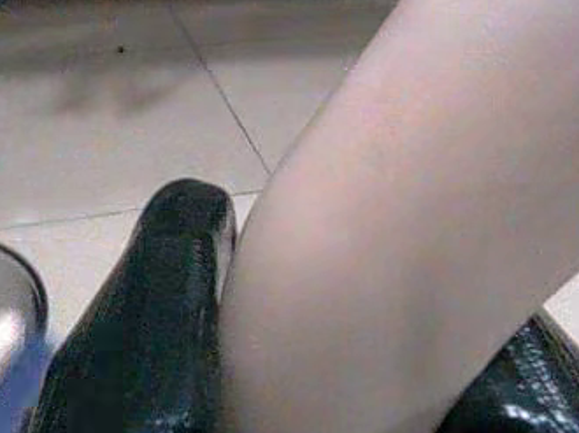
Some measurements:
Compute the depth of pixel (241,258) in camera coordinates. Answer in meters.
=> Maybe 0.067 m.
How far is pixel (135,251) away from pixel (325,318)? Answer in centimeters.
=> 2.1 cm or so.
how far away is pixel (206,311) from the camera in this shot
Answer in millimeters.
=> Roughly 62 mm from the viewpoint.
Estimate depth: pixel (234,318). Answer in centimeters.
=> 6.6 cm from the camera.
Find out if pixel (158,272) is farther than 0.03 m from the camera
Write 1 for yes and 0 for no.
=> 1
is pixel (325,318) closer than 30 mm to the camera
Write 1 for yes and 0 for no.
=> 0
